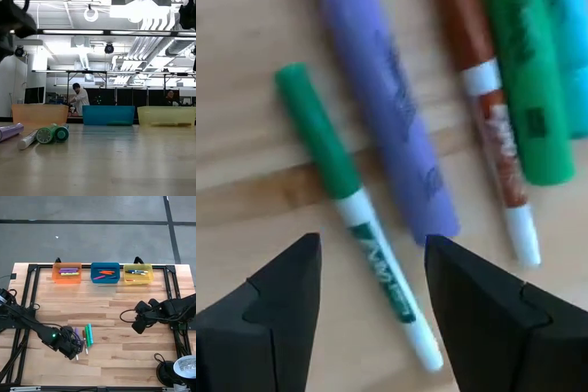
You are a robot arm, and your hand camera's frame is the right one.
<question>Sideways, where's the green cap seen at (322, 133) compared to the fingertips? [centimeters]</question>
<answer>1.8 centimeters left</answer>
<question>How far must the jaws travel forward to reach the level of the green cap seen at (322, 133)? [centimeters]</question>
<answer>2.8 centimeters</answer>
